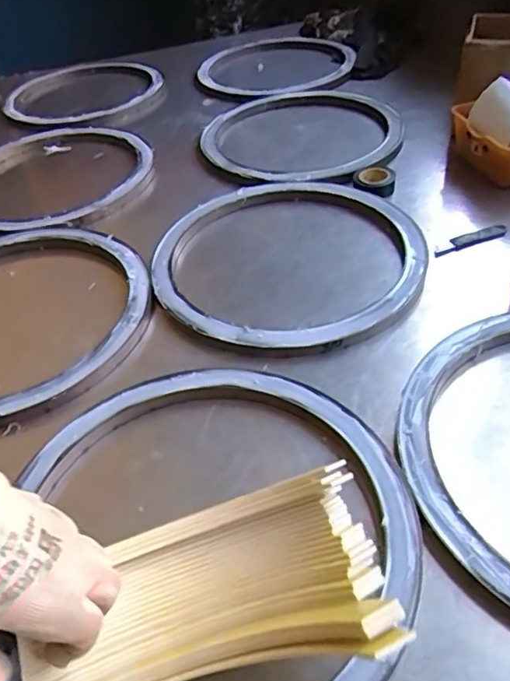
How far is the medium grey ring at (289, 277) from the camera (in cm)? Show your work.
Edges: (150, 265), (428, 265)
True span ≈ 34.8 cm
Span in pixels = 428 − 150 = 278 px
Focal length ≈ 580 px
Distance = focal length × true span ÷ span in pixels = 580 × 34.8 ÷ 278 = 72.6 cm
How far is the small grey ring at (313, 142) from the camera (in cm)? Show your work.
Edges: (198, 141), (403, 134)
True span ≈ 34.3 cm
Span in pixels = √((403 − 198)² + (141 − 134)²) = 205 px
Distance = focal length × true span ÷ span in pixels = 580 × 34.3 ÷ 205 = 97.0 cm
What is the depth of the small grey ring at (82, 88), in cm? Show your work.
Edges: (2, 109), (162, 75)
True span ≈ 34.0 cm
Span in pixels = √((162 − 2)² + (109 − 75)²) = 164 px
Distance = focal length × true span ÷ span in pixels = 580 × 34.0 ÷ 164 = 120.2 cm
